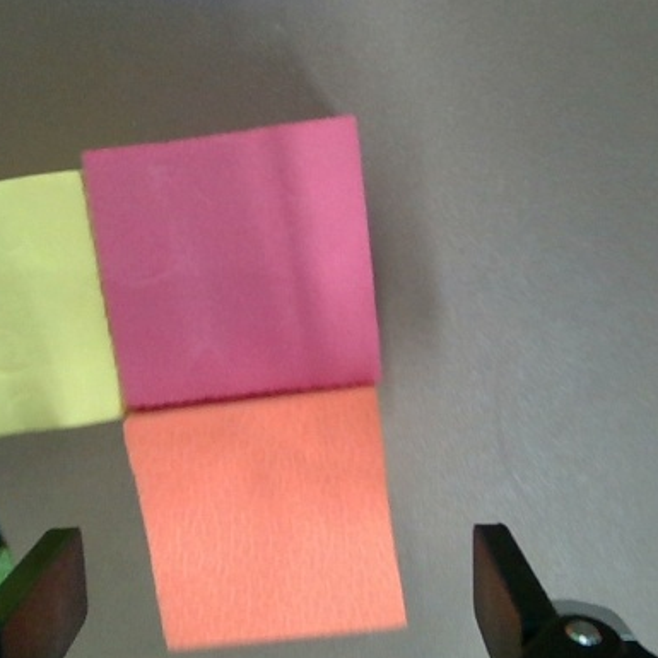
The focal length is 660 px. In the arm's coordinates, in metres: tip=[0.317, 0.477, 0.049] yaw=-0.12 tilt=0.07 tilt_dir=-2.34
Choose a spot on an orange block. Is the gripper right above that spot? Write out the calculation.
Orange block: at (270, 515)
Spot straight below the gripper: (279, 534)
Offset right in the image ≈ -0.001 m
Offset up in the image ≈ 0.010 m
Image right, in the arm's axes = (cos(yaw), sin(yaw)) = (cos(-0.12), sin(-0.12)) = (0.993, -0.120)
Image up, in the arm's axes = (-sin(yaw), cos(yaw)) = (0.120, 0.993)
Move = offset right × image right + offset up × image up = -0.001 × (0.993, -0.120) + 0.010 × (0.120, 0.993) = (0.000, 0.010) m
Target = tip + move = (0.317, 0.477) + (0.000, 0.010) = (0.317, 0.487) m
Length of the move = √(0.000² + 0.010²) = 0.010 m
Lined up (within 0.02 m)? 0.010 < 0.02, so yes
